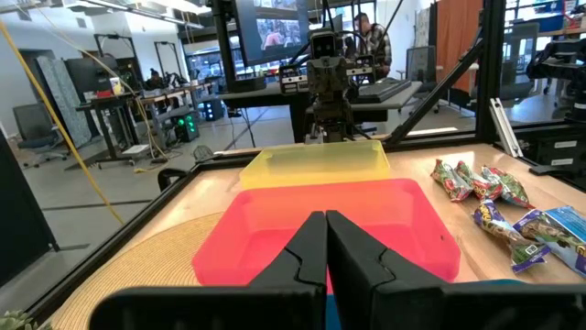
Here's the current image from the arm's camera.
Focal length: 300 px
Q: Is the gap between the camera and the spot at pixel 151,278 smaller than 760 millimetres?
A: yes
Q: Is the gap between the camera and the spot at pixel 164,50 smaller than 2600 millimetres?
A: no
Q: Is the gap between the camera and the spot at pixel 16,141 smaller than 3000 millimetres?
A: no
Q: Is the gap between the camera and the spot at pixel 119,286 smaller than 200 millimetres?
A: no
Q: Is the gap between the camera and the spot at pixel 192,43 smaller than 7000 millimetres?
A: yes
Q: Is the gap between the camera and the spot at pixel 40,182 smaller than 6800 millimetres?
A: yes
